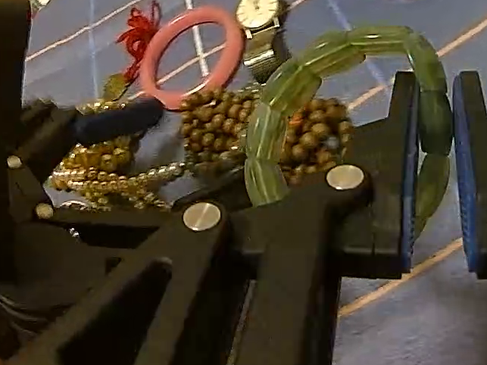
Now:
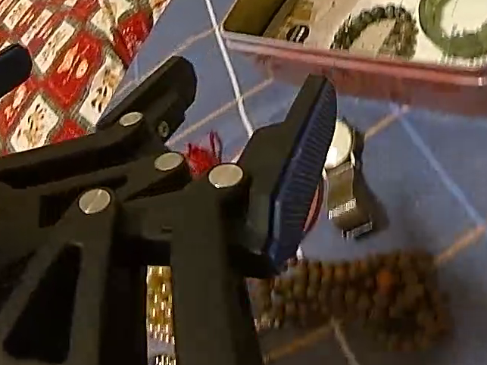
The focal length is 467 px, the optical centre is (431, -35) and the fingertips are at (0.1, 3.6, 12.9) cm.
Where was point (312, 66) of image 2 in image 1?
out of view
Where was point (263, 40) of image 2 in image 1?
out of view
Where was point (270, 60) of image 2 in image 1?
out of view
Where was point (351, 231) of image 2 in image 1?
[266, 79]
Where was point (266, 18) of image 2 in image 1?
out of view
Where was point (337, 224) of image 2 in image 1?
[253, 72]
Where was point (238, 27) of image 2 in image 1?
out of view
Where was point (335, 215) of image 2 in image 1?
[251, 63]
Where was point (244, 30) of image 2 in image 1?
out of view
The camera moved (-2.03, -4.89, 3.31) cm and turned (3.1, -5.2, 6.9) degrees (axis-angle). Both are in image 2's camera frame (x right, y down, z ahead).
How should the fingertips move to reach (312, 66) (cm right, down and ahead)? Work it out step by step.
Match in image 1: out of view, so can't triangulate
Depth by eye ≈ 26.3 cm
Right of the camera ≈ -7.0 cm
Down from the camera ≈ 5.9 cm
From the fingertips = (right, down, depth) - fingertips = (-7.0, 5.9, 26.3) - (0.1, 3.6, 12.9) = (-7.1, 2.3, 13.4) cm
Between the fingers? no
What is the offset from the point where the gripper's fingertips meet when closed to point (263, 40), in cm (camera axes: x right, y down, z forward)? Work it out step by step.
Match in image 1: out of view, so can't triangulate
Depth by eye ≈ 27.2 cm
Right of the camera ≈ -10.3 cm
Down from the camera ≈ 4.6 cm
From the fingertips = (right, down, depth) - fingertips = (-10.3, 4.6, 27.2) - (0.1, 3.6, 12.9) = (-10.4, 1.0, 14.3) cm
Between the fingers? no
